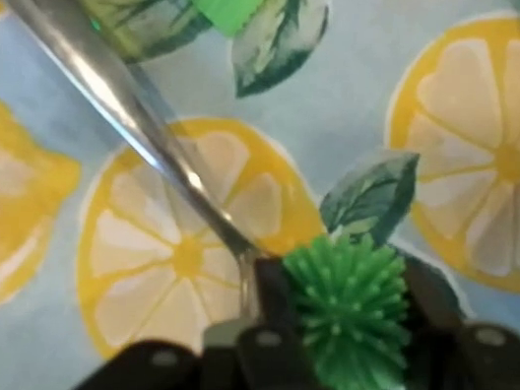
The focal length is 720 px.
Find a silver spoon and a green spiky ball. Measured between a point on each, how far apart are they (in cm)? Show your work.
Silver spoon: at (90, 68), depth ≈ 19.4 cm
Green spiky ball: at (351, 324), depth ≈ 15.5 cm
Gap in the image plane ≈ 8.9 cm
Depth gap = 19.4 − 15.5 = 3.9 cm
Distance = √(gap in the image plane² + depth gap²) = √(8.9² + 3.9²) = 9.7 cm
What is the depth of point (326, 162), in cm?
20.7
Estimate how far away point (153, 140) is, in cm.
19.8
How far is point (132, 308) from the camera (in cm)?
20.5
